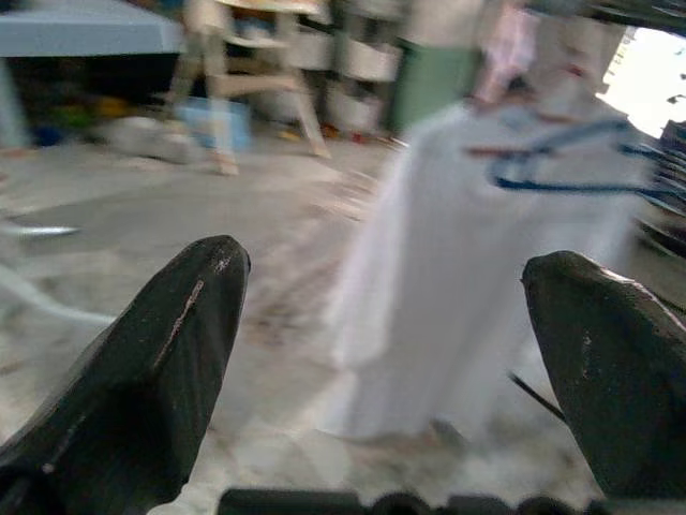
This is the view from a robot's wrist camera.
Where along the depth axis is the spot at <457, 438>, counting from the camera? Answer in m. 0.962 m.
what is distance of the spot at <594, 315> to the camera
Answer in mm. 77 mm.
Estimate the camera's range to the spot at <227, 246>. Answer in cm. 9.4 cm.
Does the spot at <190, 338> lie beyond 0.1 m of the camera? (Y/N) N.
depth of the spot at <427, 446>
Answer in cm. 93.8 cm.
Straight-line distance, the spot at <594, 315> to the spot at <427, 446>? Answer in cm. 96.2 cm.
